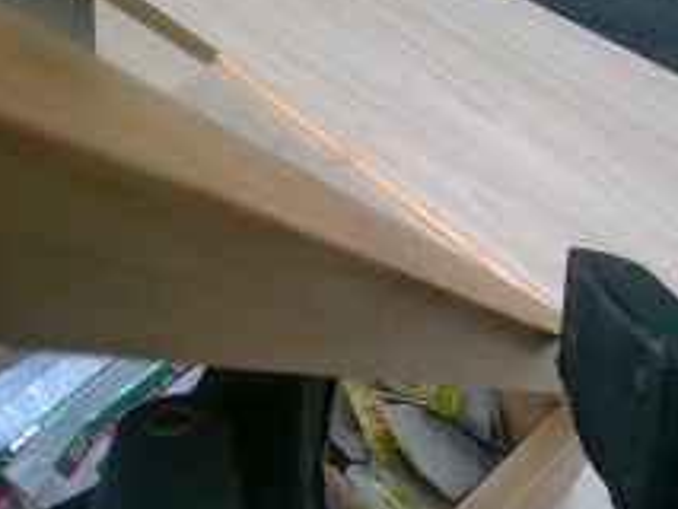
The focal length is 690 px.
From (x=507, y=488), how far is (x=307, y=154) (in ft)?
0.51

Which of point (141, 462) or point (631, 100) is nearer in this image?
point (141, 462)

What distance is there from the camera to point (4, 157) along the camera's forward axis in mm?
36

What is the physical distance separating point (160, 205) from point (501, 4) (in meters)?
0.49

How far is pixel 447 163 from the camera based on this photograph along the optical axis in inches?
15.12

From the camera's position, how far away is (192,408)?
0.07 m

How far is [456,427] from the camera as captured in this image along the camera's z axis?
24.7cm

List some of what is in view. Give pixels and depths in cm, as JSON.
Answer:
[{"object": "lid", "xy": [109, 230], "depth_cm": 4.4}]

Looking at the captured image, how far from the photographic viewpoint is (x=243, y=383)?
7.5cm

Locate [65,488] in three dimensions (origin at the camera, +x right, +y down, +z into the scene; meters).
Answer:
(-0.079, 0.068, 0.206)

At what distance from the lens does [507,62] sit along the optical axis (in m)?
0.44

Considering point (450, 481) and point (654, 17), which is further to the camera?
point (654, 17)

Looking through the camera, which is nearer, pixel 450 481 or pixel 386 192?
pixel 450 481

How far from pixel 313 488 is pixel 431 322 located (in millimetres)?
23

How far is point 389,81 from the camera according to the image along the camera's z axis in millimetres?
433

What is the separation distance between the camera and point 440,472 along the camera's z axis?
21.8 centimetres

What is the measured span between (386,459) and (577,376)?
14.7 centimetres

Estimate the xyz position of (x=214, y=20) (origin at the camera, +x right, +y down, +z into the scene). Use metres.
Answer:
(-0.085, -0.162, 0.487)
